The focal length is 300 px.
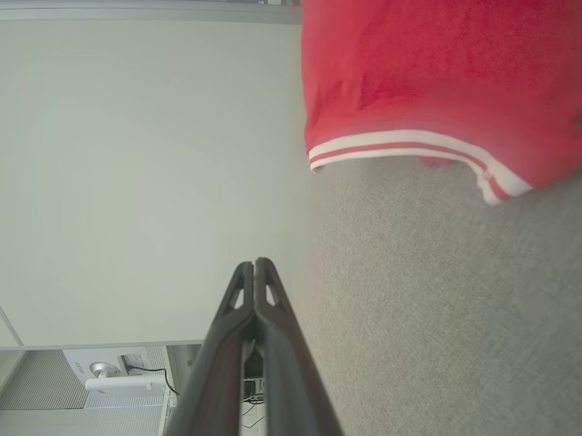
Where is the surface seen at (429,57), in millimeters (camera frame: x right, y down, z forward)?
(64, -75, 153)

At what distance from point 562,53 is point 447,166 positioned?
63mm

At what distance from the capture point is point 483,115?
0.463ft

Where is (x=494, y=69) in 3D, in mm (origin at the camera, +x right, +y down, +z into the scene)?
(82, -60, 135)

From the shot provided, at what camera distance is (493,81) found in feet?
0.446

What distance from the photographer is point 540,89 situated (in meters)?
0.124

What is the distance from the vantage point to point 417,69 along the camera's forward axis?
159 mm

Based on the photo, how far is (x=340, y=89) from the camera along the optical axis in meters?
0.203

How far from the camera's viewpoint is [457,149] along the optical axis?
0.501ft

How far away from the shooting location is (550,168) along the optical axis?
0.395ft

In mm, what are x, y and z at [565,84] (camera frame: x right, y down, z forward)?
(97, -47, 118)

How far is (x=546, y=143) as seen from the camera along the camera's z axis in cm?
12.2

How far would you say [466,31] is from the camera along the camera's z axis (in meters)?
0.138
